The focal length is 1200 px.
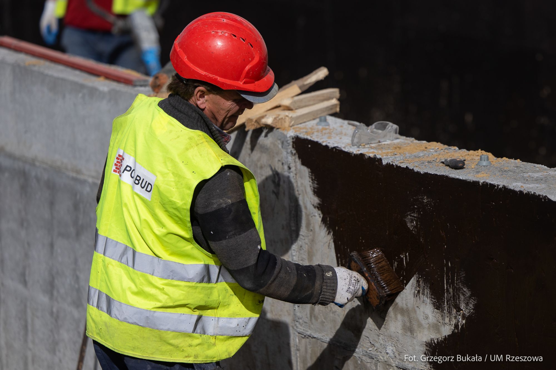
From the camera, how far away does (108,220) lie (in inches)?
179

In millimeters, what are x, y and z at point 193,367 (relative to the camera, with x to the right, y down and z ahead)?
(-326, 705, 4617)

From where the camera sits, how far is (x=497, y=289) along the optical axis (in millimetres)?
4246

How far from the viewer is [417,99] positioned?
1309 centimetres

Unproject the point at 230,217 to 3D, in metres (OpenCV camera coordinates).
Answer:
(-0.16, 0.11, 4.01)

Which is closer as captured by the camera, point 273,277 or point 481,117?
point 273,277

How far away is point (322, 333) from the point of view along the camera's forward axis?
5.71m

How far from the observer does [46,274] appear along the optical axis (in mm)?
8227

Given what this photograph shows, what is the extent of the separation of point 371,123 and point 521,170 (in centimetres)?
879

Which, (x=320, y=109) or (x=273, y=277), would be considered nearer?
(x=273, y=277)

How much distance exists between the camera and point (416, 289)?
4801 millimetres

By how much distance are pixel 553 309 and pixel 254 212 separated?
112 cm

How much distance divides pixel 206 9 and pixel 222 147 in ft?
42.0

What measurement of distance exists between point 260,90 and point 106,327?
1.08 metres

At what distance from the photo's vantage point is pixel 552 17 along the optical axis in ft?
37.5

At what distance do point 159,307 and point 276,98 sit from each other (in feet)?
6.40

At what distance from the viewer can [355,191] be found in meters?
5.06

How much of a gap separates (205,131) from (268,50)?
11.3m

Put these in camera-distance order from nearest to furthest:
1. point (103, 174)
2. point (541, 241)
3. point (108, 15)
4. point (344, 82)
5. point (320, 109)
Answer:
point (541, 241) → point (103, 174) → point (320, 109) → point (108, 15) → point (344, 82)

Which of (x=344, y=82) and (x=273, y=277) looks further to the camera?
(x=344, y=82)

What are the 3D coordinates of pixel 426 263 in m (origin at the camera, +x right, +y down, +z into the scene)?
(0.58, 0.31, 4.68)

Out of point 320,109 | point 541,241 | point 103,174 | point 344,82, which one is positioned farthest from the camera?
point 344,82

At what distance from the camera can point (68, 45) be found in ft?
38.9
